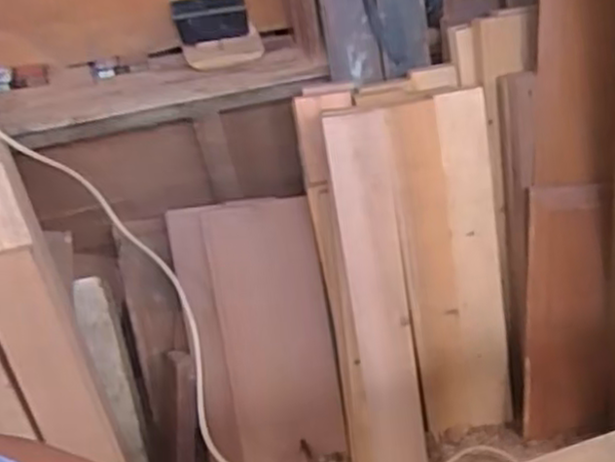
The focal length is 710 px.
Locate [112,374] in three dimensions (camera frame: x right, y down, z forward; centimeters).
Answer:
(-40.2, 31.2, 164.7)

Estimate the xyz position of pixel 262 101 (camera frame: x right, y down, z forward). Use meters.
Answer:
(-0.082, -0.266, 1.547)

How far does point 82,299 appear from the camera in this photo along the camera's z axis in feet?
5.353

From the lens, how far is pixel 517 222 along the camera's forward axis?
1.416 m

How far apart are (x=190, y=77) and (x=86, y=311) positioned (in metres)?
0.551

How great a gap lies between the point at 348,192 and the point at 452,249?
247mm

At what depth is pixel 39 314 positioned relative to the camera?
4.353ft

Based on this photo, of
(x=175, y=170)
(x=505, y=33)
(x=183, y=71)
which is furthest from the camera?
(x=175, y=170)

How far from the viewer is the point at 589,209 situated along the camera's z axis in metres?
1.318

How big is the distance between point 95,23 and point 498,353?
1042 millimetres

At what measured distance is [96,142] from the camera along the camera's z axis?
165.2 centimetres

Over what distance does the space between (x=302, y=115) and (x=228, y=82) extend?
191 mm

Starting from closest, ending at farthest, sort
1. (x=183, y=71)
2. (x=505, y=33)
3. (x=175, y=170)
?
(x=505, y=33) → (x=183, y=71) → (x=175, y=170)

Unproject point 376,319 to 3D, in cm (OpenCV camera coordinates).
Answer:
(14.3, 17.7, 142.7)

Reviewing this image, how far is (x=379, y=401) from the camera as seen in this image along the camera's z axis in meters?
1.482

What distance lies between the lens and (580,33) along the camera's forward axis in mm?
1293

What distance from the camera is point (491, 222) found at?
138.5 centimetres

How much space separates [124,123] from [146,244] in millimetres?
274

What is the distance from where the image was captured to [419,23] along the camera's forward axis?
1.417m

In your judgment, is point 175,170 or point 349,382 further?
point 175,170

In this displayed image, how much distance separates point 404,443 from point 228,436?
39.1cm

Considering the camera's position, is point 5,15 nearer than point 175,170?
Yes
